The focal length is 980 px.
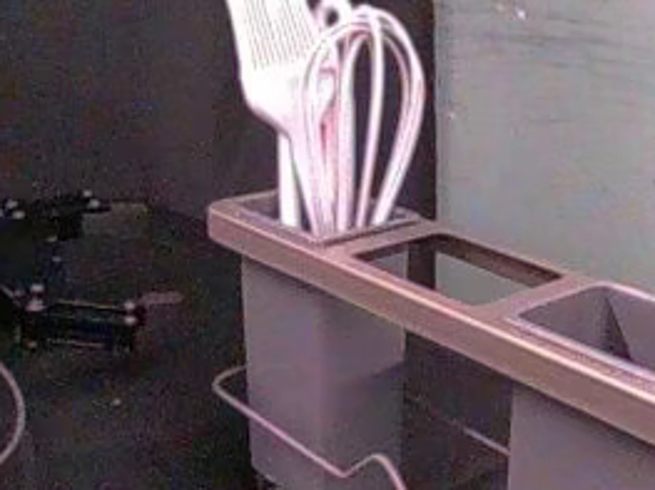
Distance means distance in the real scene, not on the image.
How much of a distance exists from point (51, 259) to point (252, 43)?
0.569ft

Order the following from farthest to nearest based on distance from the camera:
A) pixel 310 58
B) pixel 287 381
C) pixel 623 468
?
pixel 287 381 → pixel 310 58 → pixel 623 468

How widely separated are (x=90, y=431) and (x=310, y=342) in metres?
0.219

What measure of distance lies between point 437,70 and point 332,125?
0.673 meters

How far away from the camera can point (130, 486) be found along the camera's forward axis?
19.56 inches

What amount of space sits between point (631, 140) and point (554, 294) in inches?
24.38

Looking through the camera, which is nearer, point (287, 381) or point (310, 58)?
point (310, 58)

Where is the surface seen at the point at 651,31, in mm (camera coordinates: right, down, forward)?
(282, -187, 840)

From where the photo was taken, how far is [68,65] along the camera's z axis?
3.012 feet

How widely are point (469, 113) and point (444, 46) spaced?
0.075 meters

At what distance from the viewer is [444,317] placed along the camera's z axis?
11.70 inches

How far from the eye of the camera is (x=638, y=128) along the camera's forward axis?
0.869 metres

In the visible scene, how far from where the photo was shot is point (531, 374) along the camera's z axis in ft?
0.893

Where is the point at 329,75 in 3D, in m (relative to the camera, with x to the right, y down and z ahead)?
(0.001, -0.064, 0.373)

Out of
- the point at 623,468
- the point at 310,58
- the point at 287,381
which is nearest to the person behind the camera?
the point at 623,468

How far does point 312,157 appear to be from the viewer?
1.244 ft

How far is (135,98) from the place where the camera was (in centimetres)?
95.9

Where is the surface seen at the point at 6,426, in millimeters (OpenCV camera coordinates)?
(-178, 101, 554)

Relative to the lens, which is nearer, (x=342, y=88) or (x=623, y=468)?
(x=623, y=468)

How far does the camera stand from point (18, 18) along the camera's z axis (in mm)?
883

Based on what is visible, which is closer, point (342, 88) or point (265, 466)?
point (342, 88)

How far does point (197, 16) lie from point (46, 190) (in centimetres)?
22.0

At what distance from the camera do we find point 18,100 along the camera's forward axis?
907 mm
